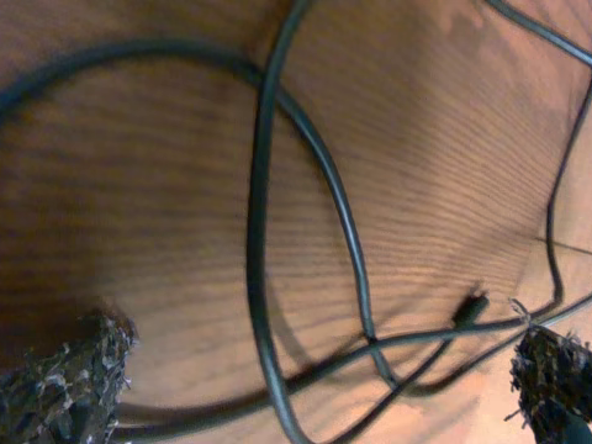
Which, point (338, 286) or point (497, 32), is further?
point (497, 32)

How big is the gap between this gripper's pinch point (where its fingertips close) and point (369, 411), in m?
0.117

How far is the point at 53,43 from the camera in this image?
0.076m

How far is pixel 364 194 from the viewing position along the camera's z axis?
147 millimetres

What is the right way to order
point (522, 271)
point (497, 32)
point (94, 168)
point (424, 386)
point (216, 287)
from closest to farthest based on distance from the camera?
point (94, 168) → point (216, 287) → point (497, 32) → point (424, 386) → point (522, 271)

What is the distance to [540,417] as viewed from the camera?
8.4 cm

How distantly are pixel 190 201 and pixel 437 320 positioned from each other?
164mm

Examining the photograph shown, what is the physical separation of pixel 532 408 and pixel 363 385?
103 mm

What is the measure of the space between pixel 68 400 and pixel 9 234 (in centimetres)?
3.4

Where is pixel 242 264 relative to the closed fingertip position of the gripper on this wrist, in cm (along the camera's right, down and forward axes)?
(-1.9, -2.2, 2.5)

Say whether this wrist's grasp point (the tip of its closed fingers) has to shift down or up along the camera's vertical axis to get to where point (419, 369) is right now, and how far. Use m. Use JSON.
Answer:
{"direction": "down", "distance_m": 0.045}

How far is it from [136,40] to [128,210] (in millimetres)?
37

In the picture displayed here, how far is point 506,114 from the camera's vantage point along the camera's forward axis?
7.97 inches

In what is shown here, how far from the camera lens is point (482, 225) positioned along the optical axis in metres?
0.220

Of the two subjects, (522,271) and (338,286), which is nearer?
(338,286)

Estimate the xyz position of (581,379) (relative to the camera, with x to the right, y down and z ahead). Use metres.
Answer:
(0.052, 0.029, 0.071)

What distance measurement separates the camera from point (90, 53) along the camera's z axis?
3.15 inches

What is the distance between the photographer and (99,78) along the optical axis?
82 millimetres

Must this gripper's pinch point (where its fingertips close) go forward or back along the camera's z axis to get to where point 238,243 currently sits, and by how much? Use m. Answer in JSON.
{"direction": "forward", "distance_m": 0.022}

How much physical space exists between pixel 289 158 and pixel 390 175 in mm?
52

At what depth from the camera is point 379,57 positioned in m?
0.132

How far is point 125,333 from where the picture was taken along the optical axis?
0.101 meters

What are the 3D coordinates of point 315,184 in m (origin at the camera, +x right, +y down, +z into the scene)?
(0.006, -0.012, 0.130)

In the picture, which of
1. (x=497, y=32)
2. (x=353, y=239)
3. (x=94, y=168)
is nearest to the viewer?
(x=94, y=168)

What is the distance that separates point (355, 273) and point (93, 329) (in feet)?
0.300

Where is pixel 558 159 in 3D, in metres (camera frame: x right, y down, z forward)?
(0.179, -0.042, 0.265)

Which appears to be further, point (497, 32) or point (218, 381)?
point (497, 32)
